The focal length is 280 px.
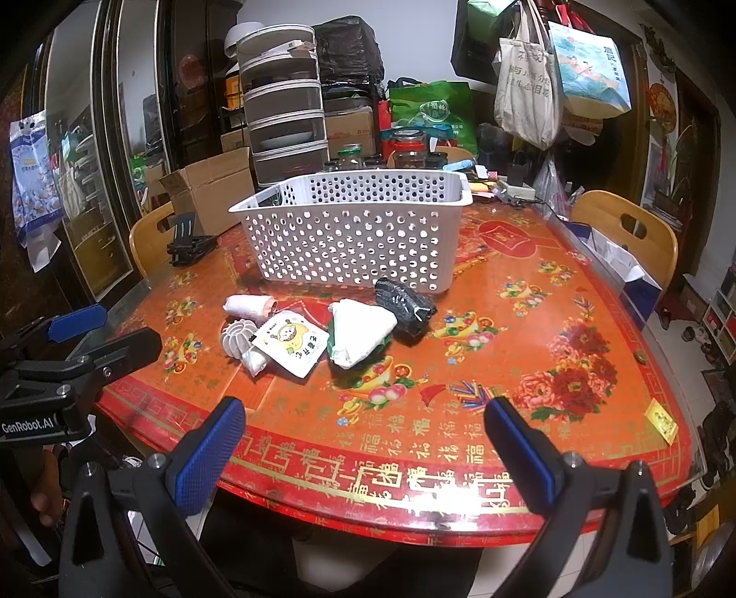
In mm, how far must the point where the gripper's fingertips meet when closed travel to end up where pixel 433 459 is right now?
106

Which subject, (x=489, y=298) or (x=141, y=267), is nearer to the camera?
(x=489, y=298)

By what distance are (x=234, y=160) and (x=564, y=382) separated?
0.803 metres

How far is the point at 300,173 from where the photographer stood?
0.650m

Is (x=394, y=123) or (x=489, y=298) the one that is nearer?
(x=489, y=298)

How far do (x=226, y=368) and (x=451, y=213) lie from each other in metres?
0.287

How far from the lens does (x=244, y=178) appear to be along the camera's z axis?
651 millimetres

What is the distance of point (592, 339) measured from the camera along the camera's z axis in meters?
0.257

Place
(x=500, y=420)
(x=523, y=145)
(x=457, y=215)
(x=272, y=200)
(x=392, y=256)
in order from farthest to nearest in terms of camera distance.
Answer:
1. (x=523, y=145)
2. (x=272, y=200)
3. (x=392, y=256)
4. (x=457, y=215)
5. (x=500, y=420)

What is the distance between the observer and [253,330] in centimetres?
28.3

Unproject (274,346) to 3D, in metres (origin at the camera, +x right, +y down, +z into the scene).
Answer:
(-0.085, 0.029, 0.258)

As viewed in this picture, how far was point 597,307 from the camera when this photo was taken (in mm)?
300

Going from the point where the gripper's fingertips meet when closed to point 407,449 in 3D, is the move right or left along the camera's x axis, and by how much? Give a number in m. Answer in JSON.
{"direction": "right", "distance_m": 0.032}

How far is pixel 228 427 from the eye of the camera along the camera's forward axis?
0.302ft

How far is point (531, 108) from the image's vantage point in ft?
2.013

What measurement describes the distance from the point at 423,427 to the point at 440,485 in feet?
0.172

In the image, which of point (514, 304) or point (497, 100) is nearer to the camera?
point (514, 304)

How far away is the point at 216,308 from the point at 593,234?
893mm

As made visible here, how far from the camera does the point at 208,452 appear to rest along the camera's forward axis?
0.075 meters

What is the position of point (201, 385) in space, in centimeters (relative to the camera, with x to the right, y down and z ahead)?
(-17.6, 7.5, 26.2)

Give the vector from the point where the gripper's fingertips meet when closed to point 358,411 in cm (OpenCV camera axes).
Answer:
(-0.7, 4.5, 10.2)

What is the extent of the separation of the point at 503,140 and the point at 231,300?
1312 millimetres

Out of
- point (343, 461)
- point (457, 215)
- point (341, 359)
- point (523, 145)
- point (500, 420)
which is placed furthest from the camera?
point (523, 145)

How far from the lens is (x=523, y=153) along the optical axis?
92.4 cm

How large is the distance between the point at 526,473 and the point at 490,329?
0.801 feet

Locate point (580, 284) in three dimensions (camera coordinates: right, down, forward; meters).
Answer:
(0.336, -0.047, 0.344)

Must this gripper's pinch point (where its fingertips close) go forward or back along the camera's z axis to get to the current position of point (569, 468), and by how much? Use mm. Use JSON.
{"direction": "back", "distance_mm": 72}
